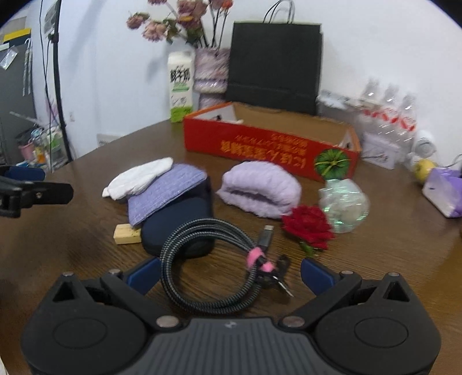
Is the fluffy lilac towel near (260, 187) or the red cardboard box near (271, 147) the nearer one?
the fluffy lilac towel
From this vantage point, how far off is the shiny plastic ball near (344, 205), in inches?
roughly 8.6 in
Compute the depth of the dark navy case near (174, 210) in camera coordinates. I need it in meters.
roughly 0.221 m
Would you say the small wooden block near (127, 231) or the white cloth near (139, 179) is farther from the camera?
the white cloth
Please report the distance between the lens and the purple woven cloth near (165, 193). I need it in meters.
roughly 0.224 m
